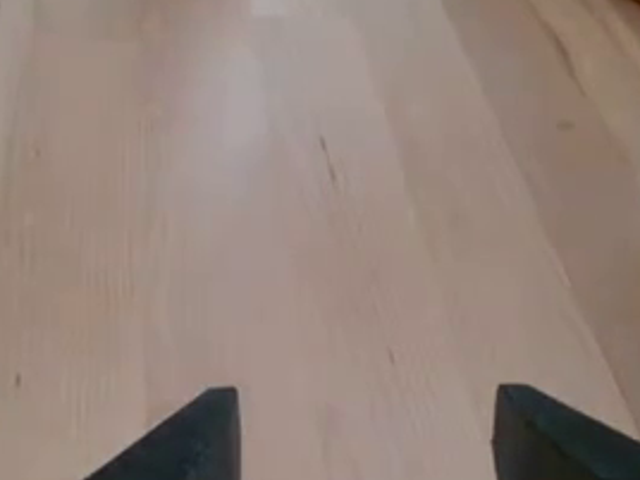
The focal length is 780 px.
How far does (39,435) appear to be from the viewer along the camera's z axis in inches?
7.66

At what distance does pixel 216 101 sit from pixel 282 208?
0.206 feet

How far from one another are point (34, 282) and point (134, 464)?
0.541 feet

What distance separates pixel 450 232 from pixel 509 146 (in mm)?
60

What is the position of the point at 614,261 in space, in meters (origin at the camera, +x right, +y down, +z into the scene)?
(0.102, 0.008, 0.276)

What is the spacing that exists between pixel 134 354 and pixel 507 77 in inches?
8.37

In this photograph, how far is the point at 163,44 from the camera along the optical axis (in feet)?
1.068

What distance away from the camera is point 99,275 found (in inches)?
9.25

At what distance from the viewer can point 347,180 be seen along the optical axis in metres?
0.283

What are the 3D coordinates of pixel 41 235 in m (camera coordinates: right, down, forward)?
(-0.088, -0.001, 0.242)

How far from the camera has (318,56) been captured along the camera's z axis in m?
0.337

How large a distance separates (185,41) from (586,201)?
0.173 meters

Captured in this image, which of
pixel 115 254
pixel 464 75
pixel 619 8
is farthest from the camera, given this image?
pixel 619 8

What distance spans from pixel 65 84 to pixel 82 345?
0.124 meters

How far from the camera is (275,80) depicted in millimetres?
320

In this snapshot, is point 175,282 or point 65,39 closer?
point 175,282

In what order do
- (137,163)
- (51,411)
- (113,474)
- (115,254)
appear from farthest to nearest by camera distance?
(137,163), (115,254), (51,411), (113,474)

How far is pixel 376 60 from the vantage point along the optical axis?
1.118 ft

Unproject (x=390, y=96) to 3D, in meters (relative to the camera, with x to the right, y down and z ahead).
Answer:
(0.028, -0.058, 0.324)

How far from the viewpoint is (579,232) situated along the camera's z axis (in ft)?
0.928

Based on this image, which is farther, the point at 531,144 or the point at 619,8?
the point at 619,8

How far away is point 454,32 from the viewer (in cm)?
36.8

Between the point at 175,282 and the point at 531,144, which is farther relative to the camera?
the point at 531,144
